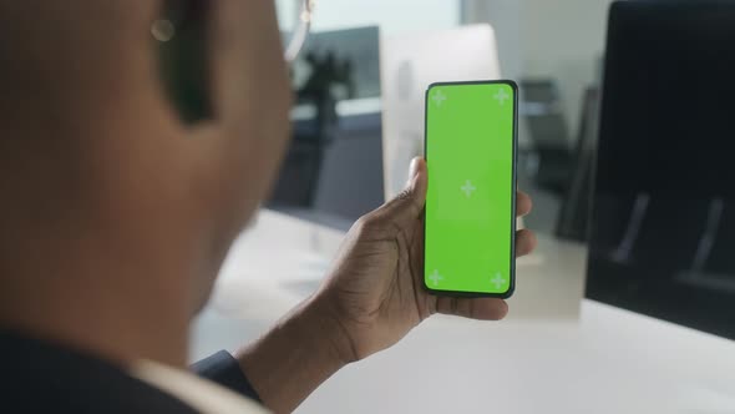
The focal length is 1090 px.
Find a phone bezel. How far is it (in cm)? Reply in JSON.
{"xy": [513, 192], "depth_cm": 78.6}
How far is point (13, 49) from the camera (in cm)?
47.1
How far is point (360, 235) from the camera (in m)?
0.801
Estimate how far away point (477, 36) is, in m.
0.999
